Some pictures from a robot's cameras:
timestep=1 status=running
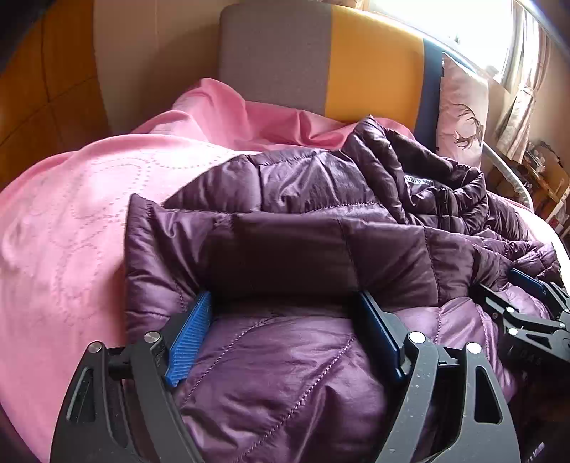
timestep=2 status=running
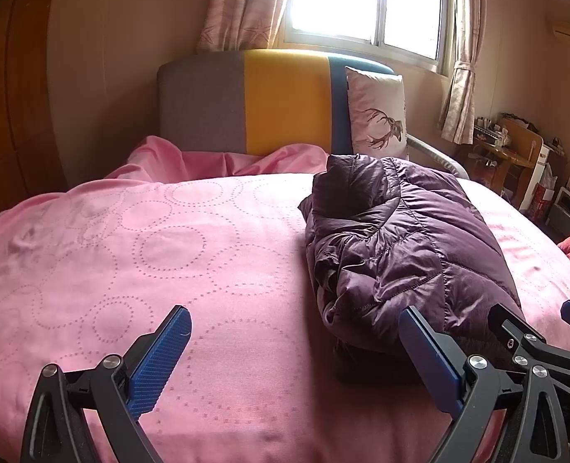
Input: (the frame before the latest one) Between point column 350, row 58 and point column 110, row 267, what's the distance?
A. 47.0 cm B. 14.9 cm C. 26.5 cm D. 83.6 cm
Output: D. 83.6 cm
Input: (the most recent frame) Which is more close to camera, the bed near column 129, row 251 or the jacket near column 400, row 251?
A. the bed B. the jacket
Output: B. the jacket
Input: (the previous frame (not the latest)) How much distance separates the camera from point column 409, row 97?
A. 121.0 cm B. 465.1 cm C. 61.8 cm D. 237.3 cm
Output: C. 61.8 cm
